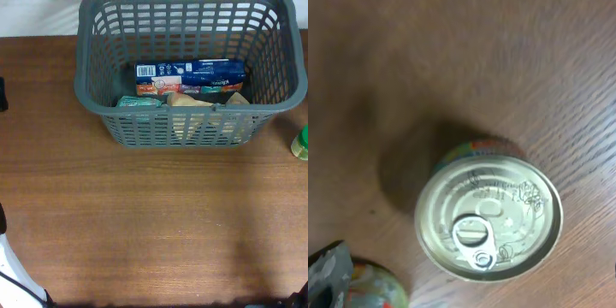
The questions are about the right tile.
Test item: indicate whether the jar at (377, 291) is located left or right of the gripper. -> Left.
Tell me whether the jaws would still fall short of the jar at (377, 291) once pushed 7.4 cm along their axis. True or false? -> False.
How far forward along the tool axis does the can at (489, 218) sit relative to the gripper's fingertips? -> 0.044 m.
